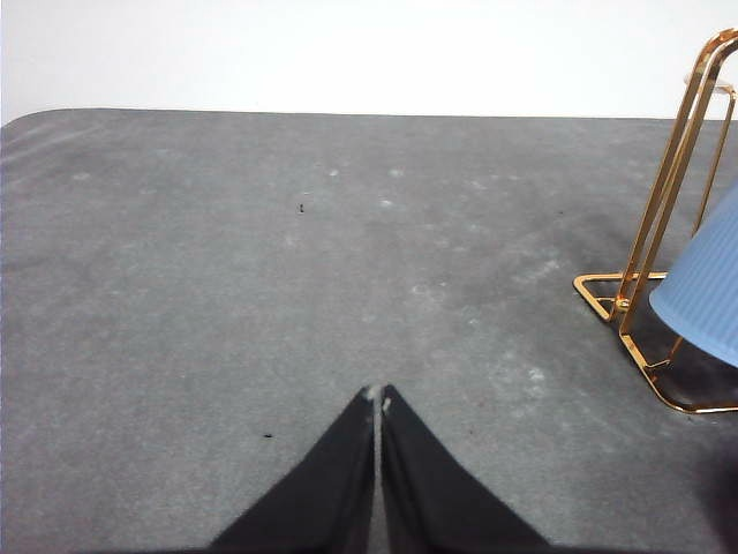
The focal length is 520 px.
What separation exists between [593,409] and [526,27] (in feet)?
1.804

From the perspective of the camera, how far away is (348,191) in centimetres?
50.7

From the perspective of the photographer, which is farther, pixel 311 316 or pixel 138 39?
pixel 138 39

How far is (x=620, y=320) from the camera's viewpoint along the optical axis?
0.335m

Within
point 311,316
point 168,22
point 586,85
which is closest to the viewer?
point 311,316

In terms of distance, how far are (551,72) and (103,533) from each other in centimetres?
70.3

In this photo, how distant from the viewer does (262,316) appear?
34.1 centimetres

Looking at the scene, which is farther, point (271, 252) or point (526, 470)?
point (271, 252)

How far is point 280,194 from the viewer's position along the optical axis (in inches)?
19.48

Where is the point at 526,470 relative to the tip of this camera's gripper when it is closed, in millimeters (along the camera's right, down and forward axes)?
(70, 62, 127)

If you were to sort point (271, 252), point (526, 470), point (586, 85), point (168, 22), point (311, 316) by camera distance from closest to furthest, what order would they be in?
1. point (526, 470)
2. point (311, 316)
3. point (271, 252)
4. point (168, 22)
5. point (586, 85)

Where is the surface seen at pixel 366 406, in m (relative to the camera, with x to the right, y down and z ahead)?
(-0.002, 0.027, 0.111)

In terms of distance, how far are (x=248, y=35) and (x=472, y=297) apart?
19.13 inches

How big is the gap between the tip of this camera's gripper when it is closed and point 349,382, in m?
0.174

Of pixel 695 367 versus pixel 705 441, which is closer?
pixel 705 441

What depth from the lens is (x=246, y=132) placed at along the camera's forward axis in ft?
2.101

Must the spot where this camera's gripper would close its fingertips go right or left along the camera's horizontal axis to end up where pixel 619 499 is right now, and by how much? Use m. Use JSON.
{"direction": "right", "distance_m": 0.109}

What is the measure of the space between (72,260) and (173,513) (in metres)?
0.242

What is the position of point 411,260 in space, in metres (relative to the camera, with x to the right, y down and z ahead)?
(0.026, -0.013, 0.404)

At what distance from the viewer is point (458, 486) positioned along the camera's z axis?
0.080 m

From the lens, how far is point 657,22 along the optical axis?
67.0 centimetres

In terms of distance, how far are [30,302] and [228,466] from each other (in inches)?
7.86

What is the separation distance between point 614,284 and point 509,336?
10.8cm

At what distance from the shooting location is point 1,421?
0.263 metres

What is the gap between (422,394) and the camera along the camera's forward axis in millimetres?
289

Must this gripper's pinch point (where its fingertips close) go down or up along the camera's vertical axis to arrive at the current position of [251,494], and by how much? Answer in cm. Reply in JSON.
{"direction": "down", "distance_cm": 6.7}

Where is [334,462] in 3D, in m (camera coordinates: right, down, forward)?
(-0.007, 0.031, 0.087)
